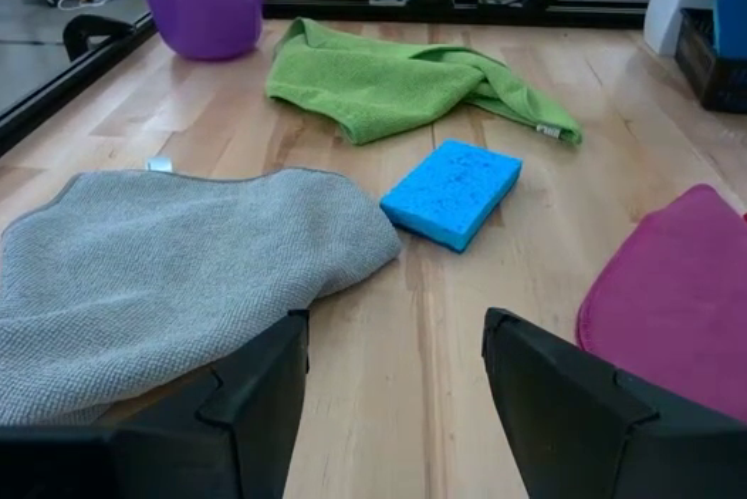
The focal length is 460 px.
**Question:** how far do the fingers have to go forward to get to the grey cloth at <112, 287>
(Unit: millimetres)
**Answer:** about 130 millimetres

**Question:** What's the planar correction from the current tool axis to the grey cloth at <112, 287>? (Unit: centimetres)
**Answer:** left by 14.3 centimetres; down by 5.1 centimetres

